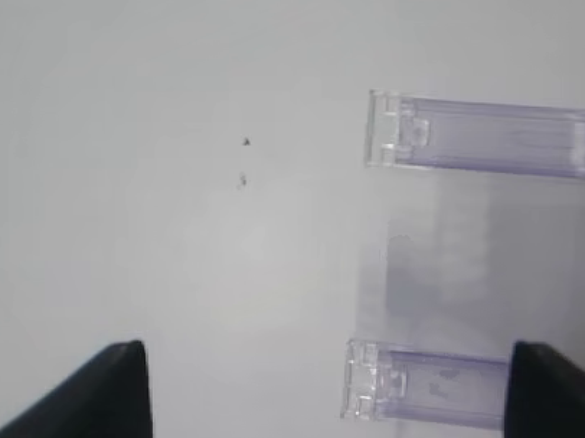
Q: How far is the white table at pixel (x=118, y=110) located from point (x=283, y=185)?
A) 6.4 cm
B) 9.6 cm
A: B) 9.6 cm
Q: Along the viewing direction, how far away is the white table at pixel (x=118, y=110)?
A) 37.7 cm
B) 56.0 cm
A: A) 37.7 cm
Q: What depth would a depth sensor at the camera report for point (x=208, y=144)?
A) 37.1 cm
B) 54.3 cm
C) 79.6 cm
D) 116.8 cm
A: A) 37.1 cm
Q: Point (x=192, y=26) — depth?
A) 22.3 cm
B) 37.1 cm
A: B) 37.1 cm
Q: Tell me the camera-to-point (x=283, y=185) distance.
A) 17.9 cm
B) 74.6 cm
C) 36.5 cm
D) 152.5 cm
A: C) 36.5 cm
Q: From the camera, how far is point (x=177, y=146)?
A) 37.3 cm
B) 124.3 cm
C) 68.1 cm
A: A) 37.3 cm
